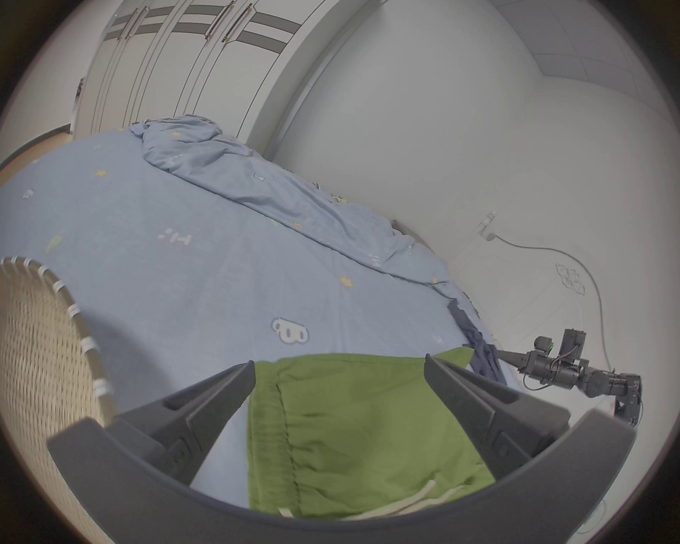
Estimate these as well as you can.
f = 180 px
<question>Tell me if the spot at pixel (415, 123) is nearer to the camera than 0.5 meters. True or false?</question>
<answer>False</answer>
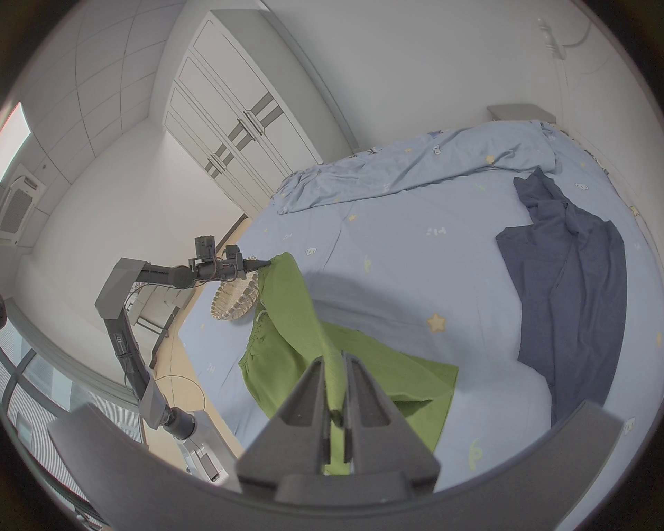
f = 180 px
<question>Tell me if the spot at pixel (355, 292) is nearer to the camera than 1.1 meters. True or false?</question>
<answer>True</answer>
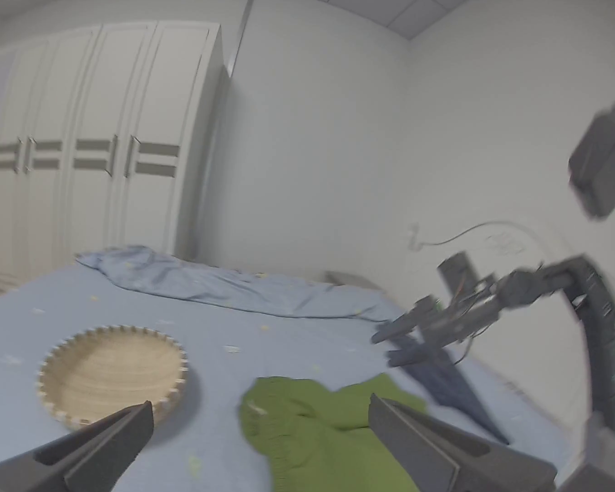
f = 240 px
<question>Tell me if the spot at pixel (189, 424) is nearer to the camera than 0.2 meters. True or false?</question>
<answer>False</answer>
